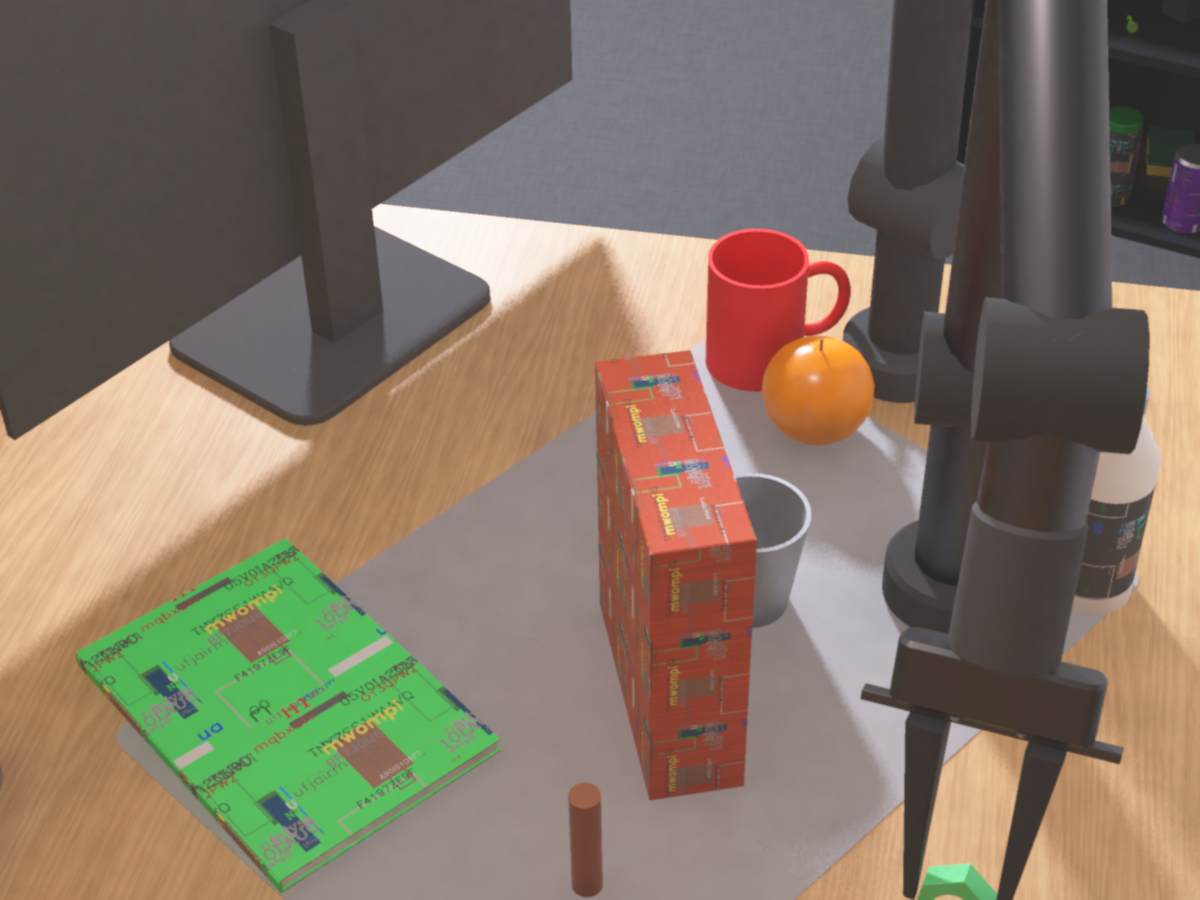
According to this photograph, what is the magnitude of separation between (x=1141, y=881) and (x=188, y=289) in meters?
0.761

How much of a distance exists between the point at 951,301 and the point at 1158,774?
32.4 cm

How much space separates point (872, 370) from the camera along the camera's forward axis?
1.471m

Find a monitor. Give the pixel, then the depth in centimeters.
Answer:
(240, 184), 141.5 centimeters

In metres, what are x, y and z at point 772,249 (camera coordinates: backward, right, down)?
(-1.496, 0.131, -0.152)

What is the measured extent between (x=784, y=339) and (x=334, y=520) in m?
0.359

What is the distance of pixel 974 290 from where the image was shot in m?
1.132

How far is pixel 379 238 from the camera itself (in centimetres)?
164.1

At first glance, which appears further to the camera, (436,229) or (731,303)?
(436,229)

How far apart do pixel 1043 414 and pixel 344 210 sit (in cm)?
70.6

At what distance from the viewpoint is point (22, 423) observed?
134.2 cm

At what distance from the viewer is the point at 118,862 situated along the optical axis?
1.177 meters

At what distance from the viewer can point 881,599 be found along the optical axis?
133.1cm

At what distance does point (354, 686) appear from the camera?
49.76 inches

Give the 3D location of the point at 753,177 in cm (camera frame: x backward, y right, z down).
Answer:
(-313.6, 24.4, -43.3)

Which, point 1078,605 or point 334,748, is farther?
point 1078,605

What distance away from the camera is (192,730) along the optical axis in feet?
4.062

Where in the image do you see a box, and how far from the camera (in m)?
(674,573), 1.079 m

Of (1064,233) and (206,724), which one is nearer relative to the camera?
(1064,233)
